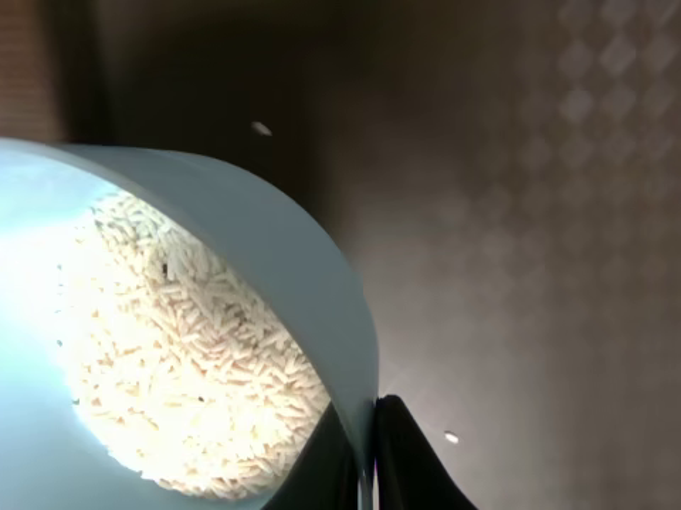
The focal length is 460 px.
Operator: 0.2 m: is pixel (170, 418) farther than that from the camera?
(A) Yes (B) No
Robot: B
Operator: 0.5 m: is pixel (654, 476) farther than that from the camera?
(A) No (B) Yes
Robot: A
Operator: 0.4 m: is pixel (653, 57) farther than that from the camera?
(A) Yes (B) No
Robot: B
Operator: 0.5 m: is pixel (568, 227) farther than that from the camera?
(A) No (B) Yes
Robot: A
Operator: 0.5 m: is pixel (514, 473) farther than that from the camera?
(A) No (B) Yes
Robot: A
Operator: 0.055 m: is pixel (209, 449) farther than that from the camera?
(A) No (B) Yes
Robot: B
